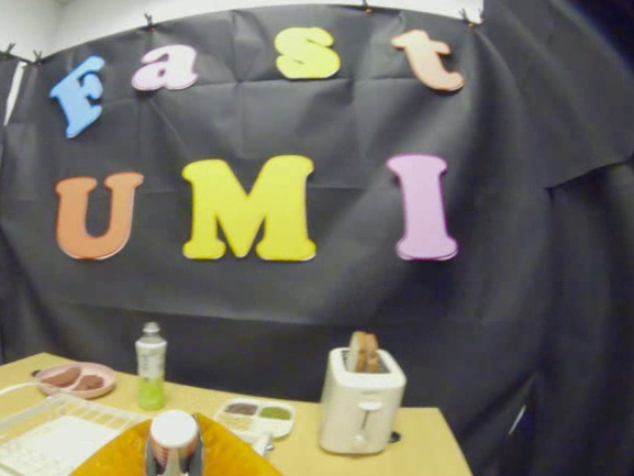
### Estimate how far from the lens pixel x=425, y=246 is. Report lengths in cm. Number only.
92.8

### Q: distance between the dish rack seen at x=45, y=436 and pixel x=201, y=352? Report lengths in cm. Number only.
52.6

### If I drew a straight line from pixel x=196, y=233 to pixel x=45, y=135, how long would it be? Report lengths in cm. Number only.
69.9

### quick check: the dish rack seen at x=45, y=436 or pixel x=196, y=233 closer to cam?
dish rack seen at x=45, y=436

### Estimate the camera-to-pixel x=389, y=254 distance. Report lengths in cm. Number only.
92.5

